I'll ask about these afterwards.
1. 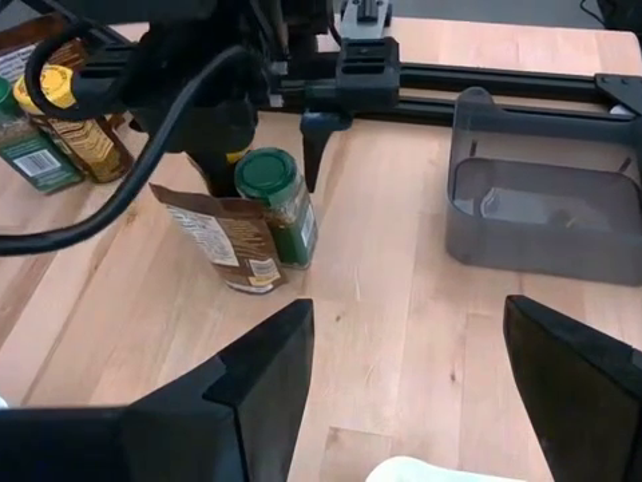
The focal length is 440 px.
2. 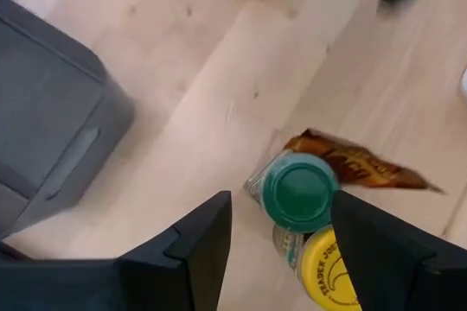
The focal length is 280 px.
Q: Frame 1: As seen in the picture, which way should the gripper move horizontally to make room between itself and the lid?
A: right
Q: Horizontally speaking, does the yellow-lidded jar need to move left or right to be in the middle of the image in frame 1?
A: right
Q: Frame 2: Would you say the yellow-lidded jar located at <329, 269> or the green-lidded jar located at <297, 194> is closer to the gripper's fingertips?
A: the green-lidded jar
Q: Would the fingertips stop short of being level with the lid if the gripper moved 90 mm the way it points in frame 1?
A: yep
